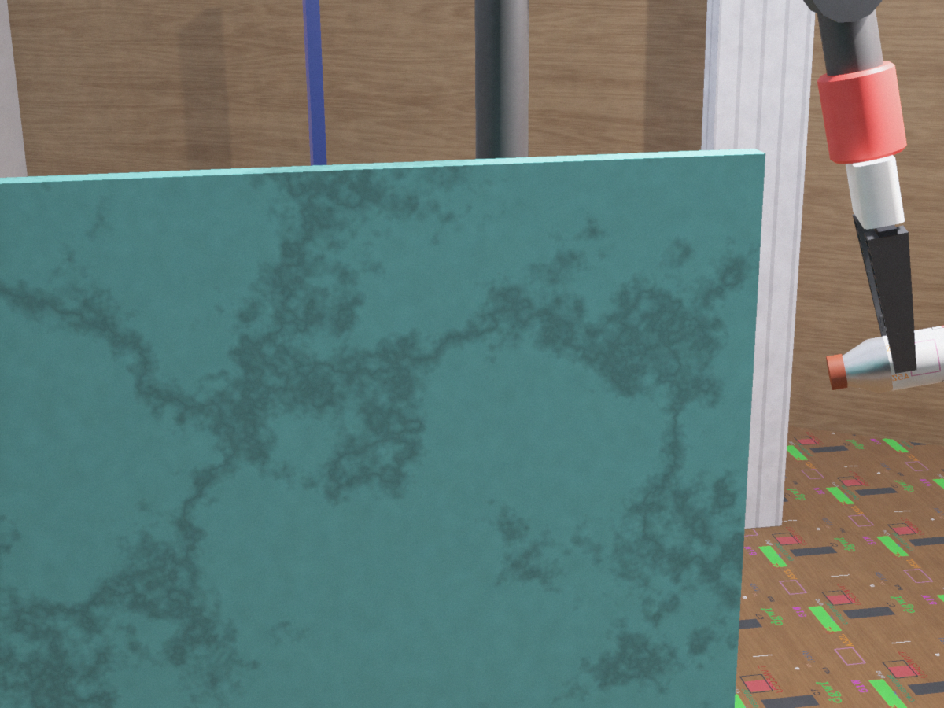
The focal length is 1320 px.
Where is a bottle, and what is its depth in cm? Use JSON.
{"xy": [879, 366], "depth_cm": 112.3}
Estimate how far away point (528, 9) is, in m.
1.07
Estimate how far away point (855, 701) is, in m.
2.62
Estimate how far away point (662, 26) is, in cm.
386.2
